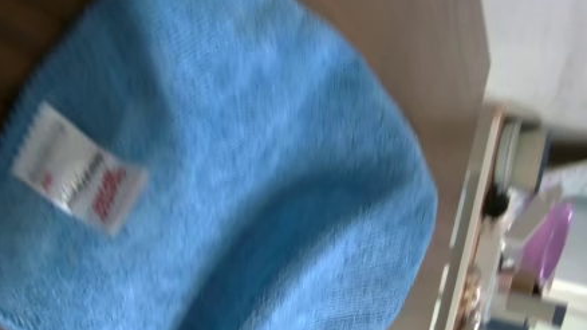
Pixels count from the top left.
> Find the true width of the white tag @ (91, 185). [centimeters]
2.1cm.
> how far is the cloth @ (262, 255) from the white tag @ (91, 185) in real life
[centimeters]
8.0cm.
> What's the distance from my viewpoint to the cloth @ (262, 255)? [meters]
0.186m.
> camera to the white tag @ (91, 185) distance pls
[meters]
0.130m.
